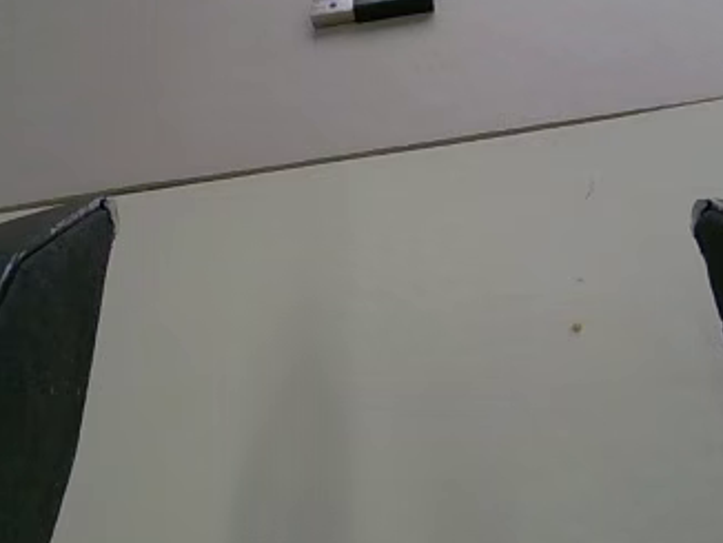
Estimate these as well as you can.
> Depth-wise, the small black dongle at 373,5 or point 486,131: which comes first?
point 486,131
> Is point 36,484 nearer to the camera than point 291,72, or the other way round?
point 36,484
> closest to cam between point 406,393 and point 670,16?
point 406,393
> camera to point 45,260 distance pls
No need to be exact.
80 millimetres
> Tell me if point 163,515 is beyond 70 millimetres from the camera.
yes
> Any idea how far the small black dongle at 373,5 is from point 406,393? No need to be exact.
129 millimetres
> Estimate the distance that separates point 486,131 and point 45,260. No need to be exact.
137 millimetres
